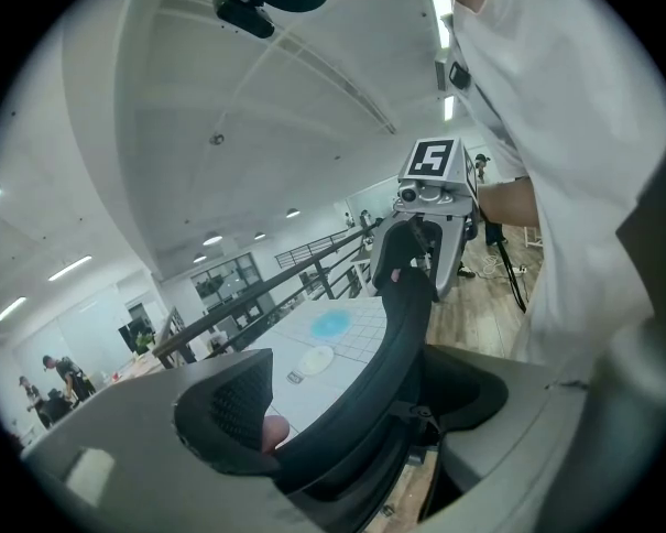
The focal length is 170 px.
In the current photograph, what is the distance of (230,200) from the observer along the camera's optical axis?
12.930ft

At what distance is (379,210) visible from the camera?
5.677 m

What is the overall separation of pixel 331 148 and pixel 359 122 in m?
1.007

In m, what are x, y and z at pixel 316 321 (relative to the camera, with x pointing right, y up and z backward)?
(-0.096, -0.315, -0.936)

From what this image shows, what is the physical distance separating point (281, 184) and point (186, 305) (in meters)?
5.577

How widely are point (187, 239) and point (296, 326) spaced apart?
557.1cm

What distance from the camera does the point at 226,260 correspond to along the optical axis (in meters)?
5.772

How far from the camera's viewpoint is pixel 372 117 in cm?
284.2

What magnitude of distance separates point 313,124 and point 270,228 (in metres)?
4.185

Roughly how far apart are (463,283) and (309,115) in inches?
149.90

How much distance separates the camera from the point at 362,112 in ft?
9.259

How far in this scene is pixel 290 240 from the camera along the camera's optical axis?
6.285 metres

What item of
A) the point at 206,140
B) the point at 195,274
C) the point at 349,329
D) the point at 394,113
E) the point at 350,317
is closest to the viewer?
the point at 349,329

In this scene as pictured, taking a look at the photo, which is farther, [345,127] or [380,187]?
[380,187]

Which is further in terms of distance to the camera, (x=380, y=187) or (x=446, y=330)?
(x=380, y=187)

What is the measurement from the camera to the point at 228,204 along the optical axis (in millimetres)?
4013

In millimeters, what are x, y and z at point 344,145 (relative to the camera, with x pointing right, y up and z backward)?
(287, 3381, -4022)

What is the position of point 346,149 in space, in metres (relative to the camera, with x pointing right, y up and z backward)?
(0.365, 3.428, -4.225)

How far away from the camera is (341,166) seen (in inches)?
198.27

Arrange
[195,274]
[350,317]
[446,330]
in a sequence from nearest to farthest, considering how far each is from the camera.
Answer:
1. [350,317]
2. [446,330]
3. [195,274]

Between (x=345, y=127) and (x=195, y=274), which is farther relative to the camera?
(x=195, y=274)

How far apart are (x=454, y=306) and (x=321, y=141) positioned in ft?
13.955

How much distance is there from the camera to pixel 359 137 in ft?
12.544
